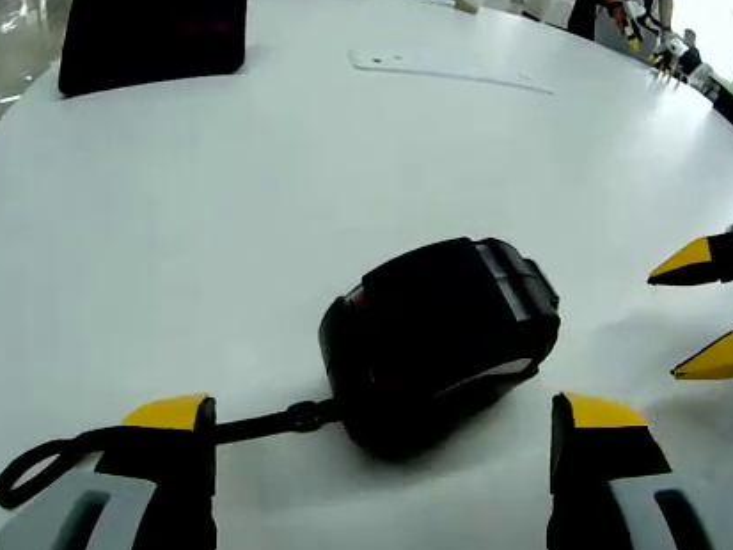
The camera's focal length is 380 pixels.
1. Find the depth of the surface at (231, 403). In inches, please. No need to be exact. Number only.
6
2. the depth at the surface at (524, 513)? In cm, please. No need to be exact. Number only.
14
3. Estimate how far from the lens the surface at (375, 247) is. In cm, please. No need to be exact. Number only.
23
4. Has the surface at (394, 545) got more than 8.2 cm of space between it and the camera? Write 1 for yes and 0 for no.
1
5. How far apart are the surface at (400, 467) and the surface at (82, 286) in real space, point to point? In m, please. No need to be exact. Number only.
0.20
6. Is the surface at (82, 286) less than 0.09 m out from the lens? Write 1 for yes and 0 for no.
0
